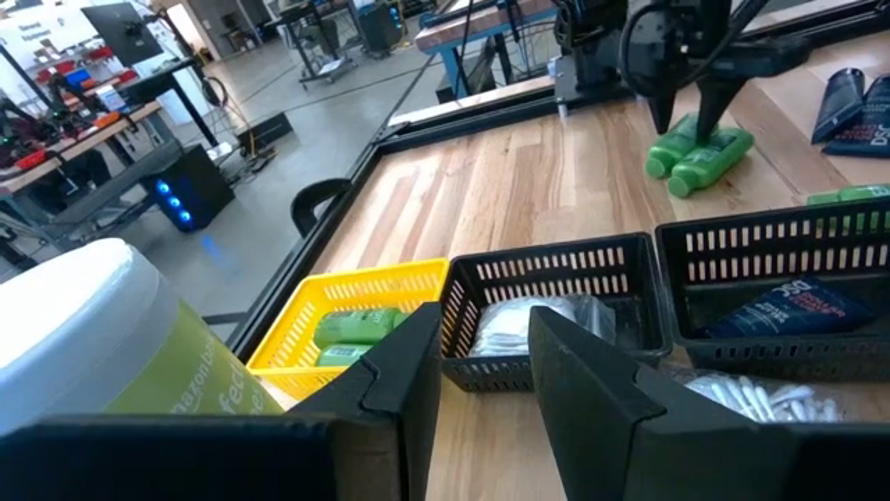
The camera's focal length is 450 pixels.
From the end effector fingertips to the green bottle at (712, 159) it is 40.1 cm.
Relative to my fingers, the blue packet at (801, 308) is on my right.
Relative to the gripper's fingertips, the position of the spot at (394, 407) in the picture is lower.
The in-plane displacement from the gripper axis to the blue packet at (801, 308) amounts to 20.8 cm to the right and 7.0 cm down.
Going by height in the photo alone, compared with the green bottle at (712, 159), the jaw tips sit lower.
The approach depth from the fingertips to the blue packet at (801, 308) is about 15.1 cm.
